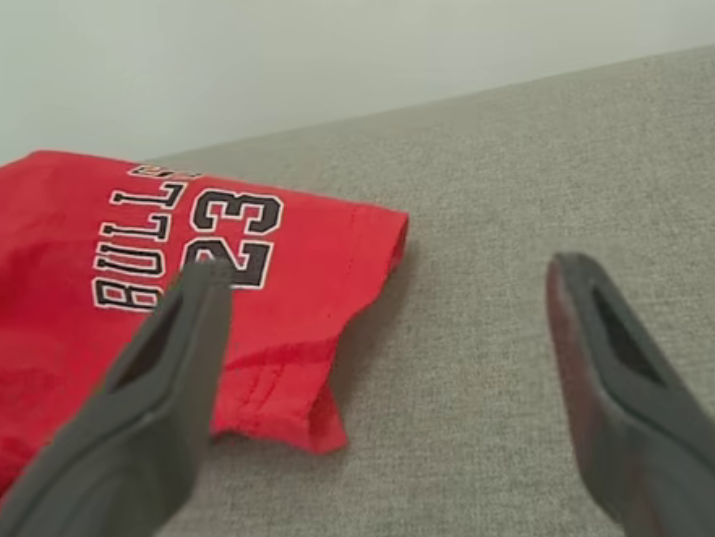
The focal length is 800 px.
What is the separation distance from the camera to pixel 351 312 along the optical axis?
0.229m

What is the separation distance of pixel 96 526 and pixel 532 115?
30.4 centimetres

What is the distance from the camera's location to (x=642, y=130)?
0.302m

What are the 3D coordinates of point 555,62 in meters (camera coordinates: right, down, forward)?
(0.135, -0.141, 0.527)

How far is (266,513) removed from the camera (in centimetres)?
20.8

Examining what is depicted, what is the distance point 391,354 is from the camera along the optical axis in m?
0.238

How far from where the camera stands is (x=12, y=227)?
25.9 centimetres

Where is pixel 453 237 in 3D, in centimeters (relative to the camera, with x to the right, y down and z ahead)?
(3.3, -1.1, 27.5)

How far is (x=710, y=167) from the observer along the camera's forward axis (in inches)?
10.47

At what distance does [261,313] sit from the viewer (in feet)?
0.774

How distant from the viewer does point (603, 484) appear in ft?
0.280

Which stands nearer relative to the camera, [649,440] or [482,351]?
[649,440]

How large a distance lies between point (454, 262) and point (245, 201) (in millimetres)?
72

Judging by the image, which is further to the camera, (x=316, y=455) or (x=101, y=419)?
(x=316, y=455)

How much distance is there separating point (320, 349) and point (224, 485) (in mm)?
44

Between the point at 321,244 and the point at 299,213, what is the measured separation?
1.4 cm

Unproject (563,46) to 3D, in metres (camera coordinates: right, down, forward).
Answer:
(0.139, -0.150, 0.519)

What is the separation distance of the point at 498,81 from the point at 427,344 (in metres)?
0.349

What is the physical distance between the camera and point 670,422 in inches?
3.11

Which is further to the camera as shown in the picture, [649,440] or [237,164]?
[237,164]

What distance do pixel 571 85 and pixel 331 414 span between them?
220 mm

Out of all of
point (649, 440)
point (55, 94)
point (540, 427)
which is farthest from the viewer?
point (55, 94)

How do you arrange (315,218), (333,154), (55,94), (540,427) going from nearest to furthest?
(540,427), (315,218), (333,154), (55,94)
